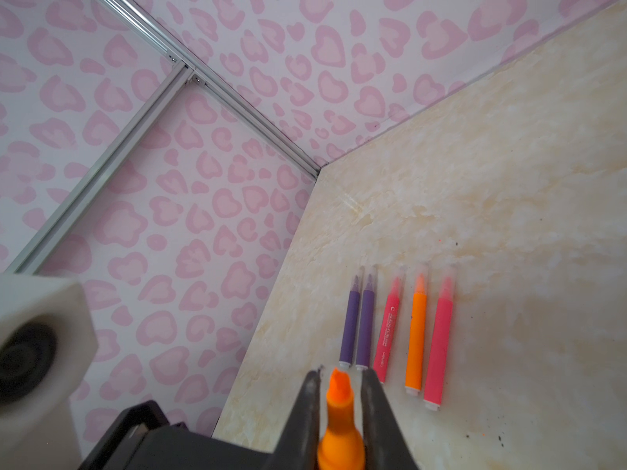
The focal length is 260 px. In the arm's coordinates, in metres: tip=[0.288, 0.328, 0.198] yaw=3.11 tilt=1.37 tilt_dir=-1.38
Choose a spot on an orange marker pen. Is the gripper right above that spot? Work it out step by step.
Orange marker pen: at (339, 447)
Spot straight below the gripper: (336, 386)
Gap right in the image ~ 0.002 m
Gap up in the image ~ -0.017 m
Image right, in the arm's axes = (cos(yaw), sin(yaw)) = (cos(3.11), sin(3.11)) = (-1.000, 0.032)
Image up, in the arm's axes = (-sin(yaw), cos(yaw)) = (-0.032, -1.000)
Move = gap right * image right + gap up * image up = 0.002 * (-1.000, 0.032) + (-0.017) * (-0.032, -1.000) = (-0.001, 0.017) m
Target = tip + move = (0.288, 0.328) + (-0.001, 0.017) = (0.287, 0.345) m
Length of the move = sqrt((-0.001)**2 + 0.017**2) = 0.017 m
Lined up (within 0.02 m)? 0.017 < 0.02, so yes
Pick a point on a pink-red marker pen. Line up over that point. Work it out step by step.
Pink-red marker pen: at (439, 345)
Spot straight below the gripper: (336, 386)
Gap right in the image ~ -0.042 m (measured in the arm's xy plane; from this camera angle, the point appears right of the landing spot)
Gap up in the image ~ 0.083 m
Image right, in the arm's axes = (cos(yaw), sin(yaw)) = (cos(3.11), sin(3.11)) = (-1.000, 0.032)
Image up, in the arm's axes = (-sin(yaw), cos(yaw)) = (-0.032, -1.000)
Move = gap right * image right + gap up * image up = -0.042 * (-1.000, 0.032) + 0.083 * (-0.032, -1.000) = (0.039, -0.084) m
Target = tip + move = (0.288, 0.328) + (0.039, -0.084) = (0.327, 0.244) m
Length of the move = sqrt(0.039**2 + (-0.084)**2) = 0.093 m
Lined up before the move (within 0.02 m)? 0.093 >= 0.02, so no
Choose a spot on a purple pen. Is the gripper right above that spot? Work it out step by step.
Purple pen: at (371, 279)
Spot straight below the gripper: (336, 386)
Gap right in the image ~ -0.116 m (measured in the arm's xy plane; from this camera angle, the point appears right of the landing spot)
Gap up in the image ~ 0.199 m
Image right, in the arm's axes = (cos(yaw), sin(yaw)) = (cos(3.11), sin(3.11)) = (-1.000, 0.032)
Image up, in the arm's axes = (-sin(yaw), cos(yaw)) = (-0.032, -1.000)
Move = gap right * image right + gap up * image up = -0.116 * (-1.000, 0.032) + 0.199 * (-0.032, -1.000) = (0.110, -0.203) m
Target = tip + move = (0.288, 0.328) + (0.110, -0.203) = (0.398, 0.125) m
Length of the move = sqrt(0.110**2 + (-0.203)**2) = 0.231 m
Lined up (within 0.02 m)? 0.231 >= 0.02, so no
